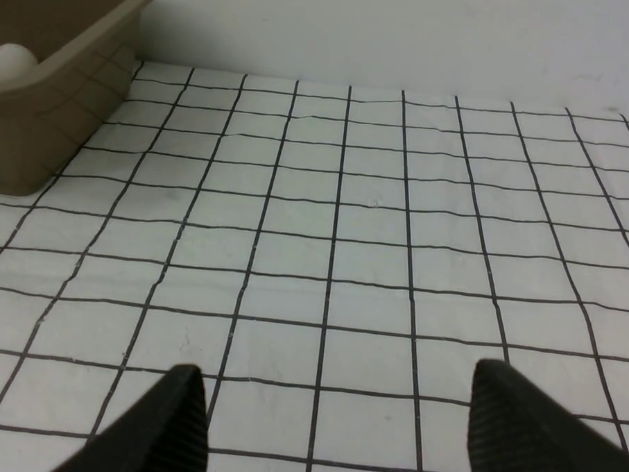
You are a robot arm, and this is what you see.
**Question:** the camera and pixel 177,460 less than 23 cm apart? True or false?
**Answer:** True

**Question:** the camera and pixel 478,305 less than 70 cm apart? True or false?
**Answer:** True

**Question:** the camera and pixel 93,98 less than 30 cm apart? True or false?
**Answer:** False

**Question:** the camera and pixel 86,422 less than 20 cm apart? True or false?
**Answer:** False

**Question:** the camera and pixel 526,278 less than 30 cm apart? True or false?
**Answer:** False

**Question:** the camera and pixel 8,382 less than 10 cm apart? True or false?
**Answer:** False

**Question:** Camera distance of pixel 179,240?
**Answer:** 39.0 cm

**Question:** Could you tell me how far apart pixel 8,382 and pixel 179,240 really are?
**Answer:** 12.8 cm

